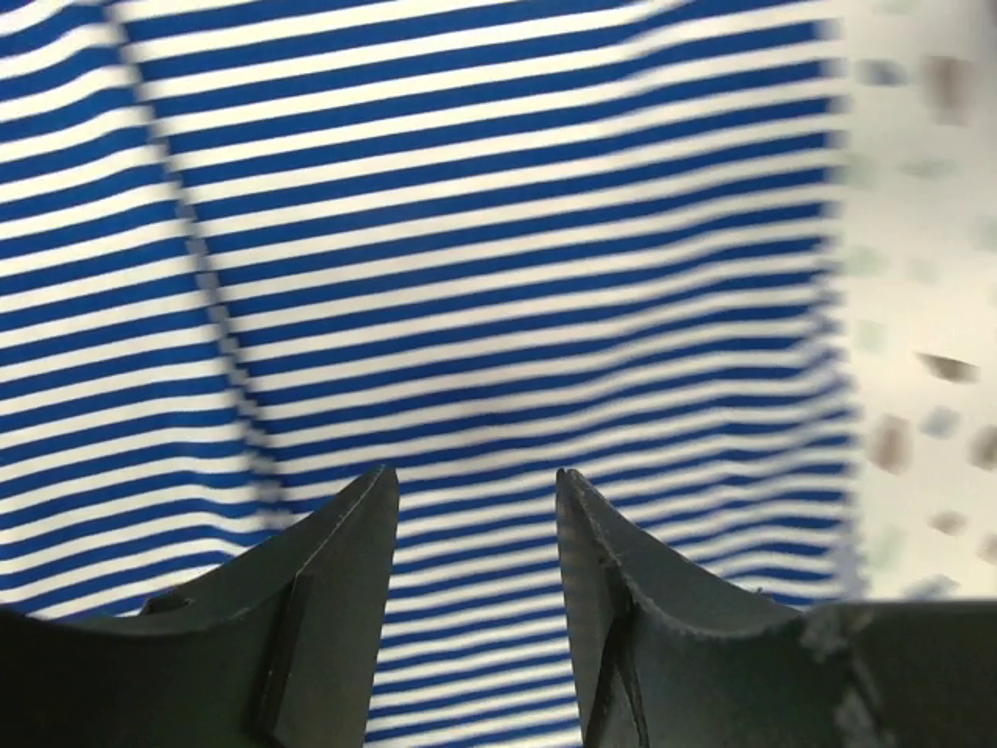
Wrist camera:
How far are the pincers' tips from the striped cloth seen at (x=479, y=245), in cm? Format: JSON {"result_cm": 7.3}
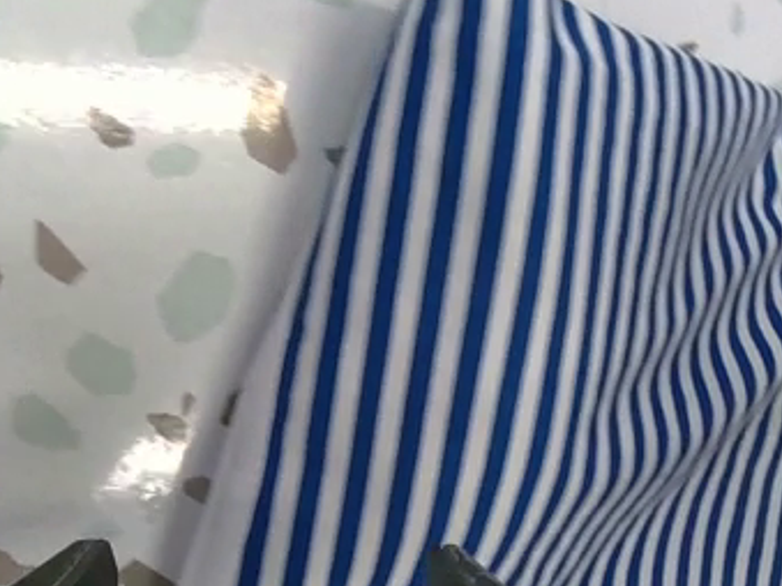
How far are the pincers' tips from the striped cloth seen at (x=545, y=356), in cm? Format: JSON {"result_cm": 9.7}
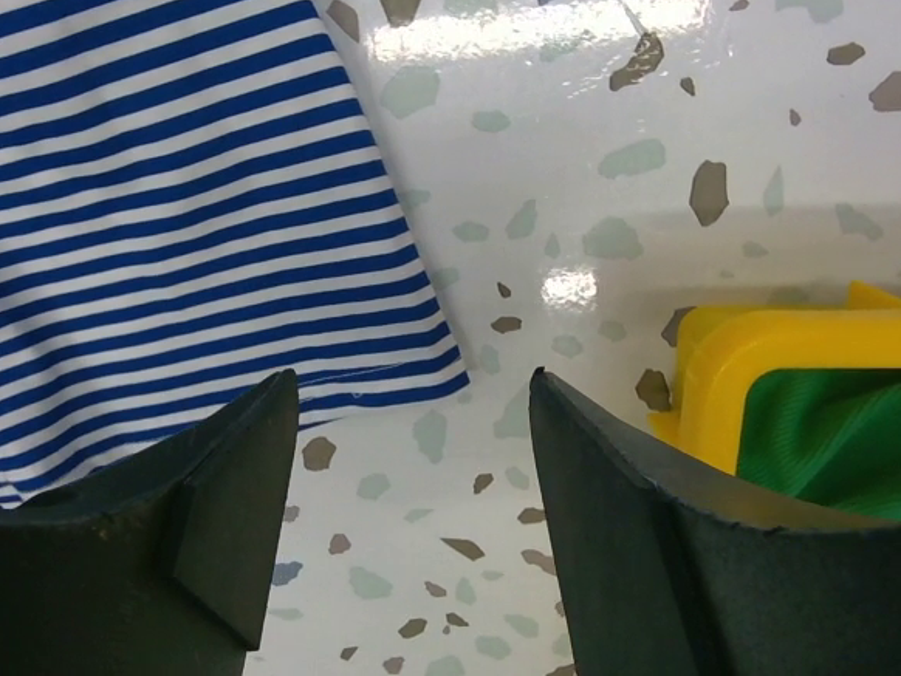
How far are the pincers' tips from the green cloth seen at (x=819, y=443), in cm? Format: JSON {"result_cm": 12.4}
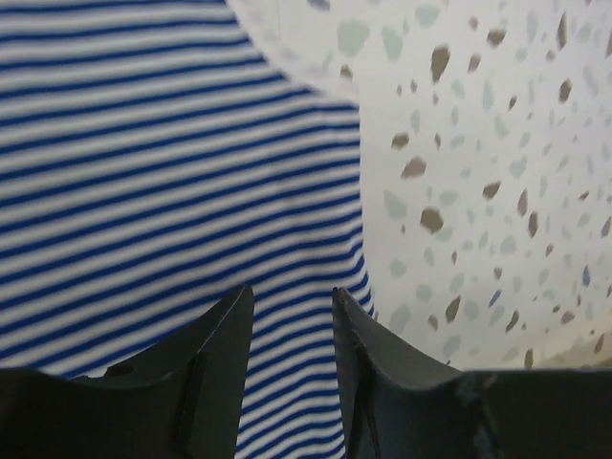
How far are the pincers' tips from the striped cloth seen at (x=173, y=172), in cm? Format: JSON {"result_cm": 8.1}
